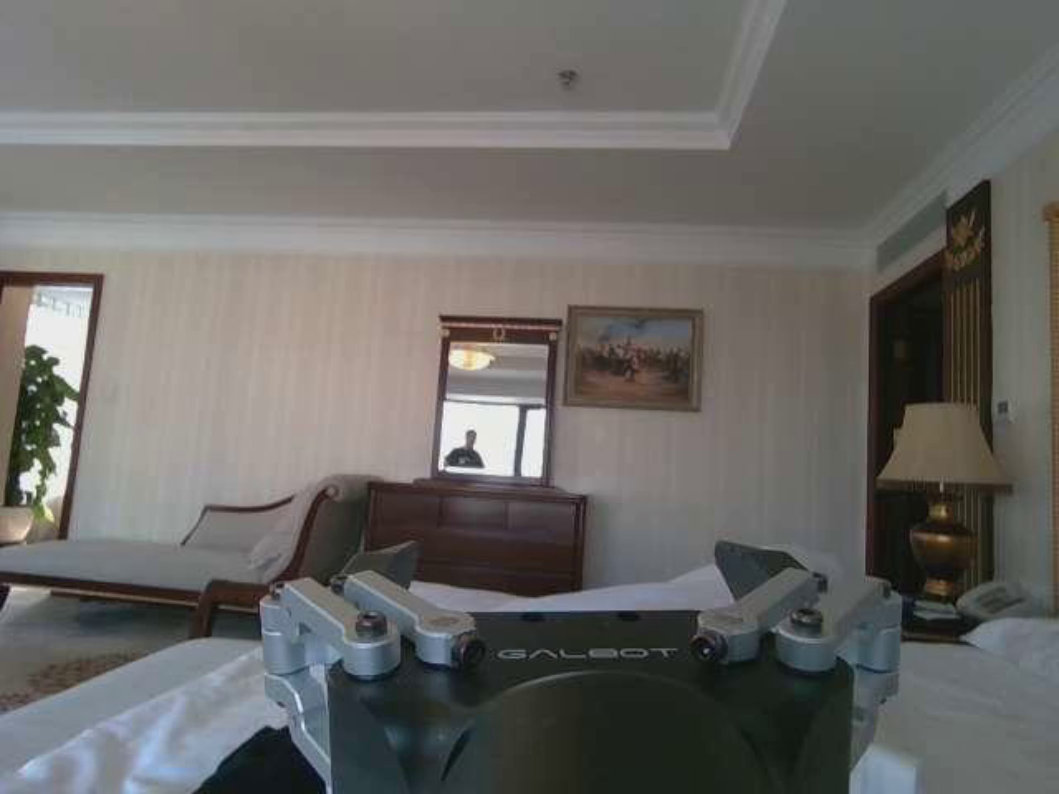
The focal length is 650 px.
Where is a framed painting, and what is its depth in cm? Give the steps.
Pixel: (631, 356)
Edge pixels: (566, 355), (700, 360)
Apparent size = sqrt((700 - 566)**2 + (360 - 355)**2) = 134 px
Actual size ~ 78.8 cm
Distance = focal length * actual size / apparent size = 650 * 78.8 / 134 = 382.2 cm
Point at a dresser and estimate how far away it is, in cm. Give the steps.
Pixel: (490, 538)
Edge pixels: (366, 530), (582, 544)
Apparent size = sqrt((582 - 366)**2 + (544 - 530)**2) = 216 px
Actual size ~ 113.9 cm
Distance = focal length * actual size / apparent size = 650 * 113.9 / 216 = 342.8 cm
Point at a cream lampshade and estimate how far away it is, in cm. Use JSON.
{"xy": [943, 450], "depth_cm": 231.5}
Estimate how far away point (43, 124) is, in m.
3.269
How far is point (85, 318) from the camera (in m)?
4.372
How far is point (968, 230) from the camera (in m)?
2.695
